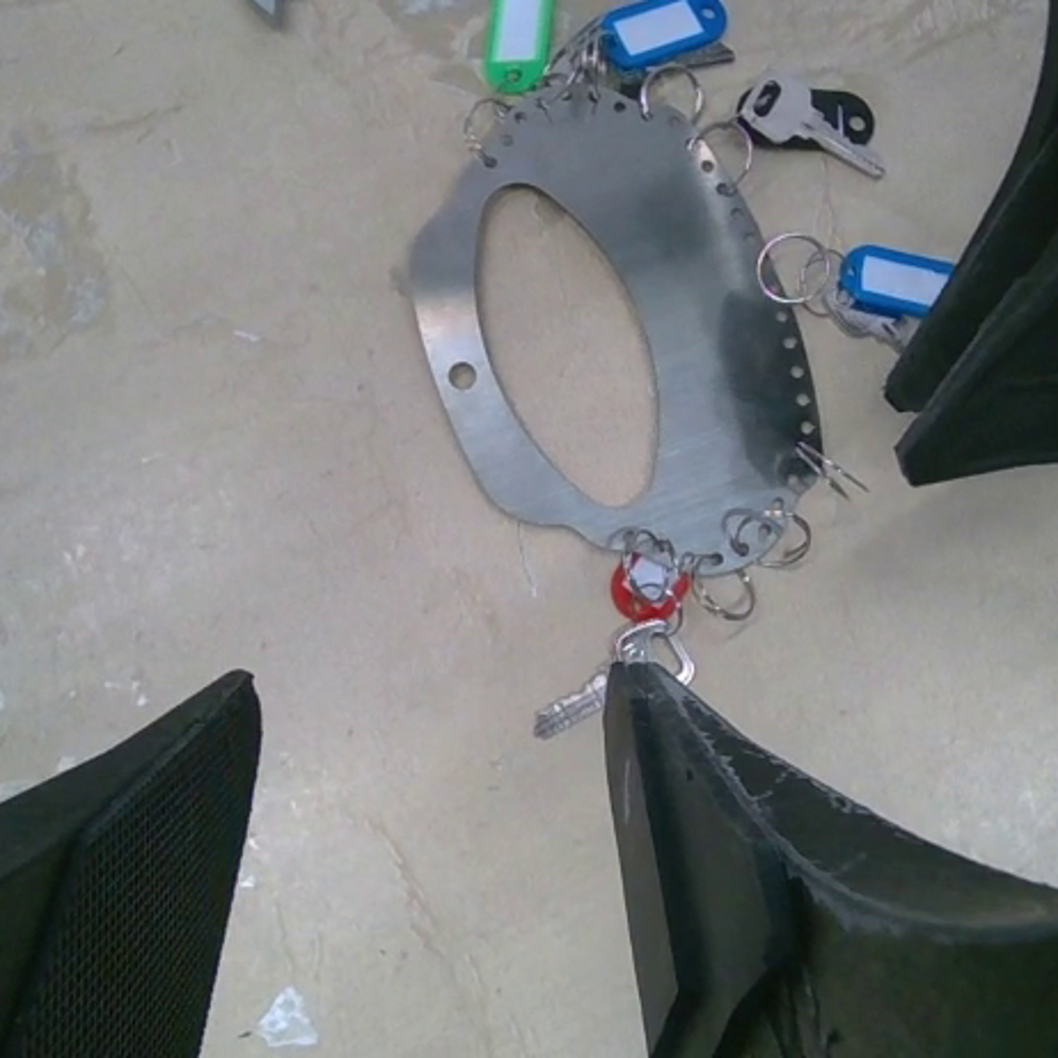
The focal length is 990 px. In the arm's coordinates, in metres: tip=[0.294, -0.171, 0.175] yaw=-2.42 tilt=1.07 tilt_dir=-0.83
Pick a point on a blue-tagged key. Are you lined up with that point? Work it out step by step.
Blue-tagged key: pixel (656, 28)
Where the gripper would land if lowered straight down: (484, 710)
Gap right in the image ≈ 0.059 m
Gap up in the image ≈ 0.232 m
Image right, in the arm's axes = (cos(yaw), sin(yaw)) = (cos(-2.42), sin(-2.42)) = (-0.751, -0.661)
Image up, in the arm's axes = (-sin(yaw), cos(yaw)) = (0.661, -0.751)
Move = gap right * image right + gap up * image up = 0.059 * (-0.751, -0.661) + 0.232 * (0.661, -0.751) = (0.109, -0.213) m
Target = tip + move = (0.294, -0.171) + (0.109, -0.213) = (0.403, -0.384) m
Length of the move = sqrt(0.109^2 + (-0.213)^2) = 0.239 m
Lined up (within 0.02 m)? 0.239 >= 0.02, so no
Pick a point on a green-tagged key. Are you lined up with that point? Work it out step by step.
Green-tagged key: pixel (520, 17)
Where the gripper would land if lowered straight down: (484, 710)
Gap right in the image ≈ 0.013 m
Gap up in the image ≈ 0.237 m
Image right, in the arm's axes = (cos(yaw), sin(yaw)) = (cos(-2.42), sin(-2.42)) = (-0.751, -0.661)
Image up, in the arm's axes = (-sin(yaw), cos(yaw)) = (0.661, -0.751)
Move = gap right * image right + gap up * image up = 0.013 * (-0.751, -0.661) + 0.237 * (0.661, -0.751) = (0.147, -0.187) m
Target = tip + move = (0.294, -0.171) + (0.147, -0.187) = (0.441, -0.358) m
Length of the move = sqrt(0.147^2 + (-0.187)^2) = 0.238 m
Lined up (within 0.02 m)? 0.238 >= 0.02, so no
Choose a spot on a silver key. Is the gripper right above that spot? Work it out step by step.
Silver key: pixel (788, 120)
Where the gripper would land if lowered straight down: (484, 710)
Gap right in the image ≈ 0.104 m
Gap up in the image ≈ 0.199 m
Image right, in the arm's axes = (cos(yaw), sin(yaw)) = (cos(-2.42), sin(-2.42)) = (-0.751, -0.661)
Image up, in the arm's axes = (-sin(yaw), cos(yaw)) = (0.661, -0.751)
Move = gap right * image right + gap up * image up = 0.104 * (-0.751, -0.661) + 0.199 * (0.661, -0.751) = (0.053, -0.218) m
Target = tip + move = (0.294, -0.171) + (0.053, -0.218) = (0.347, -0.389) m
Length of the move = sqrt(0.053^2 + (-0.218)^2) = 0.224 m
Lined up (within 0.02 m)? 0.224 >= 0.02, so no
